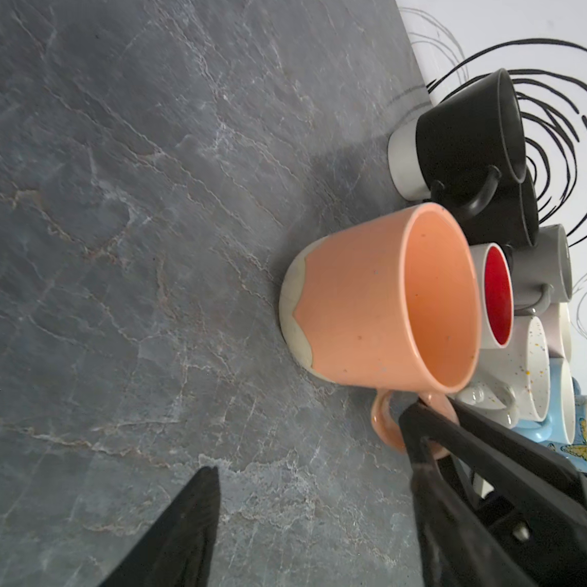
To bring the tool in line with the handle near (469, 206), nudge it right.
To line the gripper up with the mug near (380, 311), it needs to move 0.030 m right.
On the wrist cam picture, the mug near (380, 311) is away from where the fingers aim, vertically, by 0.008 m up.
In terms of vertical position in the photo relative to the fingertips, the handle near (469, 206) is further up.
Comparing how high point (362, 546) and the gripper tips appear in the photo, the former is lower.
